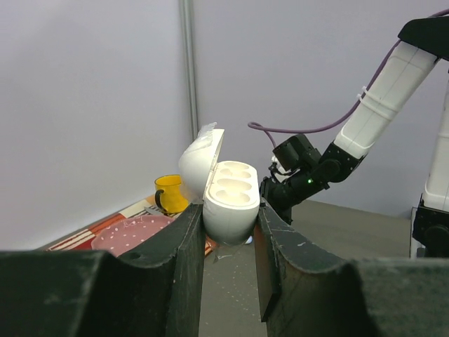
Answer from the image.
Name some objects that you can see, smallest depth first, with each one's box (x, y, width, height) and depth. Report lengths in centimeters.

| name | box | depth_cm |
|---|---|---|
| striped cloth | [46, 199, 167, 57] | 62.7 |
| pink plate | [91, 215, 83, 41] | 63.3 |
| yellow mug | [154, 175, 35, 38] | 72.9 |

